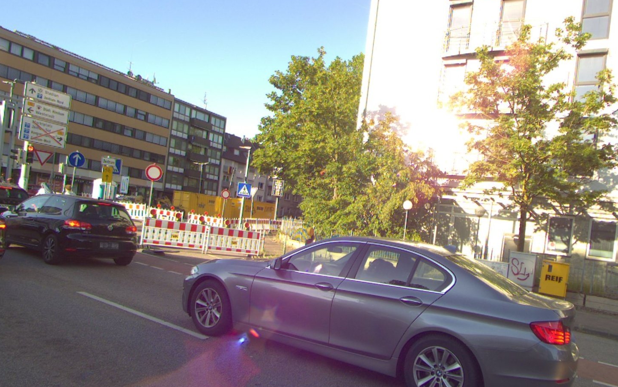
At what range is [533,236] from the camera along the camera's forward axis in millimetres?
17373

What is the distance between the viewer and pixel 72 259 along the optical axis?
9.50 m

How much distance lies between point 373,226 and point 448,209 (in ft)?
14.7

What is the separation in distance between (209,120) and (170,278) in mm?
71707

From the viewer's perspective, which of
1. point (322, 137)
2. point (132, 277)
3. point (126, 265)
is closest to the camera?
point (132, 277)

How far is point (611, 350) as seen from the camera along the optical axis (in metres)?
7.33

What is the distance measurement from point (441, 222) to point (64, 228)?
1548cm

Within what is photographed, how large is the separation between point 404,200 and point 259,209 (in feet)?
126

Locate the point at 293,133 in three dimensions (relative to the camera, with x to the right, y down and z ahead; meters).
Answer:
(-0.66, -2.70, 20.41)

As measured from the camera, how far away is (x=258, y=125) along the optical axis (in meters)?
26.0

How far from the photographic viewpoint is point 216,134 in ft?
263

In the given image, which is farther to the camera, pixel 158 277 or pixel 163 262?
pixel 163 262

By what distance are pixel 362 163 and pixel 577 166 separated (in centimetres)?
828

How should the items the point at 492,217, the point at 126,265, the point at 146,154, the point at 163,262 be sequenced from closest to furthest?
the point at 126,265 → the point at 163,262 → the point at 492,217 → the point at 146,154

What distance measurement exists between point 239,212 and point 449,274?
48.2 meters

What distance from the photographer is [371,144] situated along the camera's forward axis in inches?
767

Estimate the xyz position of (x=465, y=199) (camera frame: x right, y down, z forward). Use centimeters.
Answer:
(661, 25, 1726)

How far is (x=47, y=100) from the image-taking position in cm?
2206

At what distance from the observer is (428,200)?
2024 cm

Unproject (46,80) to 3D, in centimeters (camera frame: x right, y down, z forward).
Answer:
(-3224, -1321, 5692)

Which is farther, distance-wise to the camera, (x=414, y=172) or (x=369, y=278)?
(x=414, y=172)

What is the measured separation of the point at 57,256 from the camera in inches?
363

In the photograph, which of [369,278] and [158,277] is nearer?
[369,278]
